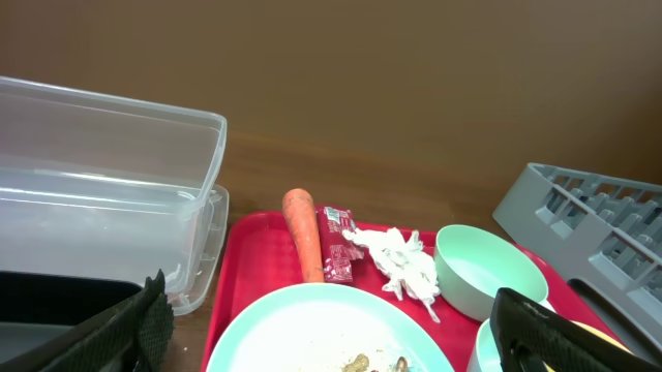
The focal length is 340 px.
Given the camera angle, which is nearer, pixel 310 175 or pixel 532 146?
pixel 310 175

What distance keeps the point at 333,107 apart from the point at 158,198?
334 mm

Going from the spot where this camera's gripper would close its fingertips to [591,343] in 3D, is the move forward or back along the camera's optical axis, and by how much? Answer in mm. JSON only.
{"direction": "back", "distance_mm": 33}

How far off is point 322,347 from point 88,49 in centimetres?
54.6

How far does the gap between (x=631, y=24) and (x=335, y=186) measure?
0.610m

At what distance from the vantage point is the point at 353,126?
625 mm

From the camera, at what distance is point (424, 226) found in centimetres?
48.1

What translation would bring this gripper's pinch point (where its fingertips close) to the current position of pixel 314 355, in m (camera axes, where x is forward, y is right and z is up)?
(0.165, -0.012, -0.098)

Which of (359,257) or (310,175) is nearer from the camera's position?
(359,257)

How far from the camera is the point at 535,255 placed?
17.93 inches

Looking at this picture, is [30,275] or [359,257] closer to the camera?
[30,275]

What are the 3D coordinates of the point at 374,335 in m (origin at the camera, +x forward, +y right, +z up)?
(0.288, 0.037, -0.128)

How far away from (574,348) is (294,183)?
1.474ft

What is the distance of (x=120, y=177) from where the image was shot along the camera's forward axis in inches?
15.35

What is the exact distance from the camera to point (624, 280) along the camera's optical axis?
367 millimetres

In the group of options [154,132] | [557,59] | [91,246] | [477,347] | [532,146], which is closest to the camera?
[477,347]

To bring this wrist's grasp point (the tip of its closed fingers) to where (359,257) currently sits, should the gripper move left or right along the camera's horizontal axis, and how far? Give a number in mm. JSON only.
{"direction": "right", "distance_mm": 29}

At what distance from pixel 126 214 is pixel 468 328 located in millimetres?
319

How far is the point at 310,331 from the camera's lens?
0.912ft

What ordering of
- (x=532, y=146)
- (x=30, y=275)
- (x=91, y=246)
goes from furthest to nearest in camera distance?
(x=532, y=146) > (x=91, y=246) > (x=30, y=275)

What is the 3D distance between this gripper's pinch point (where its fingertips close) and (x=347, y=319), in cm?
21.6

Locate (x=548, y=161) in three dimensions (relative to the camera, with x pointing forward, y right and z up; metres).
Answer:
(0.731, 0.477, 0.056)

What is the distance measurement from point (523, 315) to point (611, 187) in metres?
0.674

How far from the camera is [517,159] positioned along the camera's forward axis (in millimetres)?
716

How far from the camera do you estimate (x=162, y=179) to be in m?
0.400

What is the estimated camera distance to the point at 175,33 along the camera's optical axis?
19.95 inches

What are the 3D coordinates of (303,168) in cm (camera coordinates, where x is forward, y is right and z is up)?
(54.5, -4.6, 2.9)
